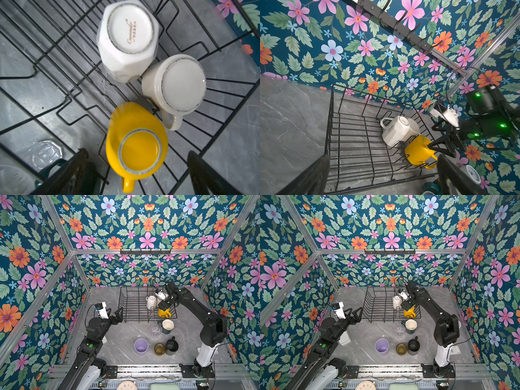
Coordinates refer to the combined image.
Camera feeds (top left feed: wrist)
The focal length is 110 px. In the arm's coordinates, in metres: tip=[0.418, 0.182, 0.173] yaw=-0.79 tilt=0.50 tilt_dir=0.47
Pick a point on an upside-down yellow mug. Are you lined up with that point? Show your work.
Upside-down yellow mug: pixel (132, 118)
Where the gripper would land: (130, 141)
Error right in the picture: about 0.003 m
Error up in the picture: about 0.023 m
Picture right, in the arm's axes = (cos(yaw), sin(yaw)) = (cos(-0.79), sin(-0.79)) = (0.704, -0.710)
Picture up, in the arm's axes = (-sin(yaw), cos(yaw)) = (0.710, 0.704)
Move = error right * picture right + error up * picture up = 0.003 * (0.704, -0.710) + 0.023 * (0.710, 0.704) = (0.018, 0.014) m
Goal = tip + move = (0.418, 0.182) + (0.018, 0.014) = (0.436, 0.196) m
Distance to move = sqrt(0.018^2 + 0.014^2) = 0.023 m
Lined up (within 0.02 m)? 0.023 >= 0.02, so no
